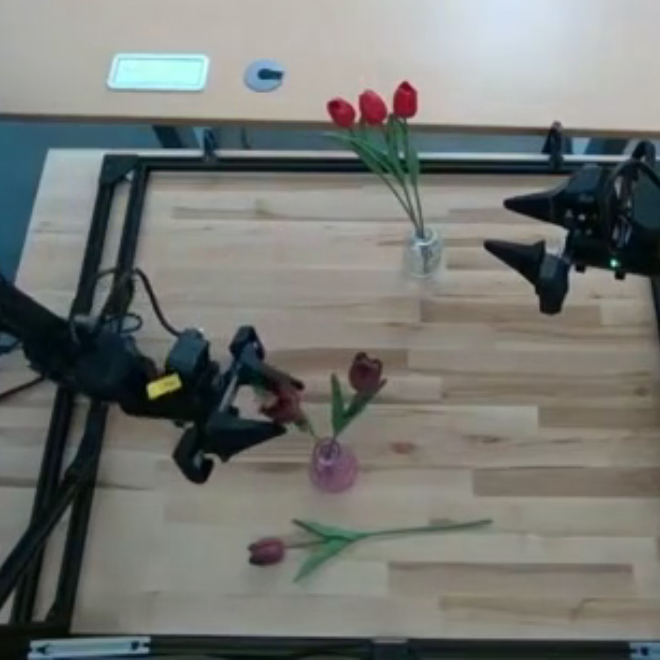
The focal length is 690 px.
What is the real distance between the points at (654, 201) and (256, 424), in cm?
44.1
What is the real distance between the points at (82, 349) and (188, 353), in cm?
11.3
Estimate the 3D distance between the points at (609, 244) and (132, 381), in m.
0.51
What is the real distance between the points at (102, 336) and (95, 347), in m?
0.01
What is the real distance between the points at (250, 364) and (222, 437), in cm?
8.5
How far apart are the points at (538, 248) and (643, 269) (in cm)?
10.5
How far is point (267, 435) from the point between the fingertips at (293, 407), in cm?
3.9
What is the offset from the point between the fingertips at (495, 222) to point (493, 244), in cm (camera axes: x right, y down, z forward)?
-0.8, 2.5, -3.1
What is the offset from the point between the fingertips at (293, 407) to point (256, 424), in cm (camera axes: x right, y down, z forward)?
-3.5, 1.4, -2.1
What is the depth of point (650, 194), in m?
0.61
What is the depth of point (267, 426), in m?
0.70
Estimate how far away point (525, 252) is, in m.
0.70
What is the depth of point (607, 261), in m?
0.69
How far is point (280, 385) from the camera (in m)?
0.75
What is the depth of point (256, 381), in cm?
76.9
